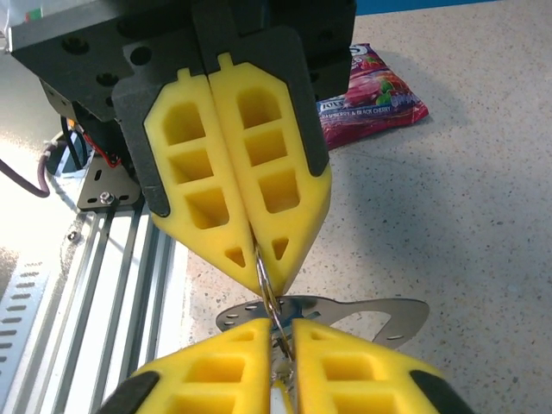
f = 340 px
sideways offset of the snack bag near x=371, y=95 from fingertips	4.0 inches to the right
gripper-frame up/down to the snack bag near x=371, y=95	0.8 inches up
